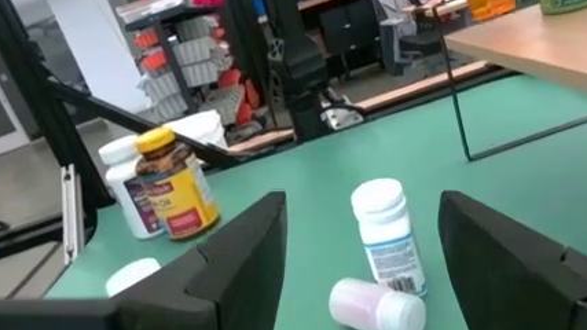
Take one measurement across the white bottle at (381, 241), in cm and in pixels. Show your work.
Physical span ≈ 3.4 cm
Opposite edges: (365, 246), (411, 234)
Apparent span = √((411 - 365)² + (246 - 234)²) = 48 px
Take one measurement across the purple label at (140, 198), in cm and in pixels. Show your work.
Physical span ≈ 7.4 cm
Opposite edges: (131, 180), (156, 231)
Apparent span = √((156 - 131)² + (231 - 180)²) = 57 px
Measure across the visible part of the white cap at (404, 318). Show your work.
Physical span ≈ 3.3 cm
Opposite edges: (376, 309), (423, 325)
Apparent span = √((423 - 376)² + (325 - 309)²) = 50 px
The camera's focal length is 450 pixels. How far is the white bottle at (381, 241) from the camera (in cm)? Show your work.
Depth = focal length · physical span / apparent span = 450 · 3.4 / 48 = 31.9 cm
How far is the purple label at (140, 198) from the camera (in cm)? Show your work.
Depth = focal length · physical span / apparent span = 450 · 7.4 / 57 = 58.4 cm
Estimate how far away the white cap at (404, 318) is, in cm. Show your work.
Depth = focal length · physical span / apparent span = 450 · 3.3 / 50 = 29.7 cm
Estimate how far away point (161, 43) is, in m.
2.53
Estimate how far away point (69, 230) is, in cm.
61.0
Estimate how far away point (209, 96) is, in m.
2.88
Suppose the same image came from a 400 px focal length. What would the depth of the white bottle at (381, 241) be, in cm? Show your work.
Depth = focal length · physical span / apparent span = 400 · 3.4 / 48 = 28.3 cm
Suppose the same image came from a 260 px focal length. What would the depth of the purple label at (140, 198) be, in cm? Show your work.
Depth = focal length · physical span / apparent span = 260 · 7.4 / 57 = 33.8 cm
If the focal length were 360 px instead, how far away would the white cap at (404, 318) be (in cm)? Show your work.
Depth = focal length · physical span / apparent span = 360 · 3.3 / 50 = 23.8 cm
